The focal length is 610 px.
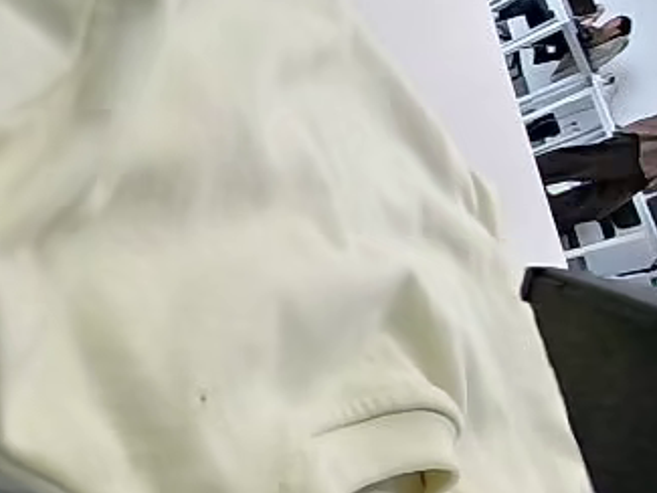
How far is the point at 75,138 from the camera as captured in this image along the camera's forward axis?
96 mm

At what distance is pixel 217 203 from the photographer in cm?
11.8

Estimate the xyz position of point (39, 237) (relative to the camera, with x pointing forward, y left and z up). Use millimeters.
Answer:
(85, 42, 1)

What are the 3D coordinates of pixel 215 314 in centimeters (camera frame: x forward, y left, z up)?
(10.9, 2.0, -1.2)

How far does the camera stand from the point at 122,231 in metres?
0.098

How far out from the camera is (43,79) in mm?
92

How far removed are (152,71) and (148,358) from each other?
2.12 inches

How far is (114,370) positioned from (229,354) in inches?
1.03

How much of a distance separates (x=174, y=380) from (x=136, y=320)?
11 mm

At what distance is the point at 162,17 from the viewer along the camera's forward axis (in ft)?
0.379

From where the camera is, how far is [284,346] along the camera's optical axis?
125 millimetres

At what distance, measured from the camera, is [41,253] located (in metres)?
0.085

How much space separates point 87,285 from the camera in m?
0.088

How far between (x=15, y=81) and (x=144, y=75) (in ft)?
0.091

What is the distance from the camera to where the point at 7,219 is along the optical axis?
3.12 inches

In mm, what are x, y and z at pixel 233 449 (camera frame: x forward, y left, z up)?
(98, 15, -33)

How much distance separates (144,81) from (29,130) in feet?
0.087

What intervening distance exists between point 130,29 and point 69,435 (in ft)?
0.240
